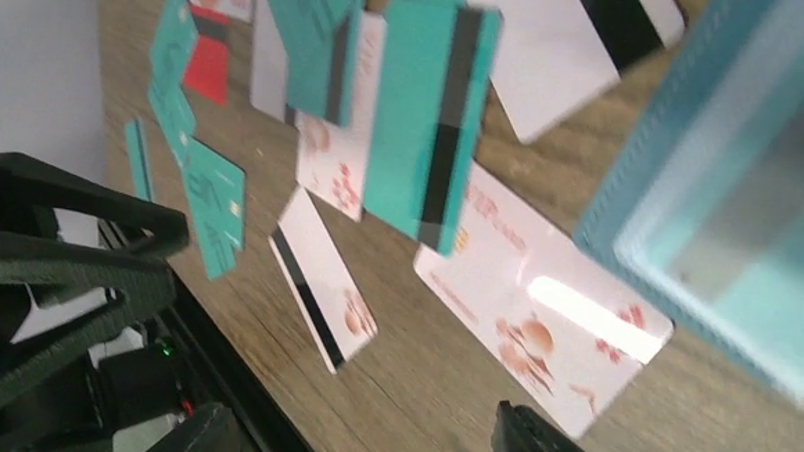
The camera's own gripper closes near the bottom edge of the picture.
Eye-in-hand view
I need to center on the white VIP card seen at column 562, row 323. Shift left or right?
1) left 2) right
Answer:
2
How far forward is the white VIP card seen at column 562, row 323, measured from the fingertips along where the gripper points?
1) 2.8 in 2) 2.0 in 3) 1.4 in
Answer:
1
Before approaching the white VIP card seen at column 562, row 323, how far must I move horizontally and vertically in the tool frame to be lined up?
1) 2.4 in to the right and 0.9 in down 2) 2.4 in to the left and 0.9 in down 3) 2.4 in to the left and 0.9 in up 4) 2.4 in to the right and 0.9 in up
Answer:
1
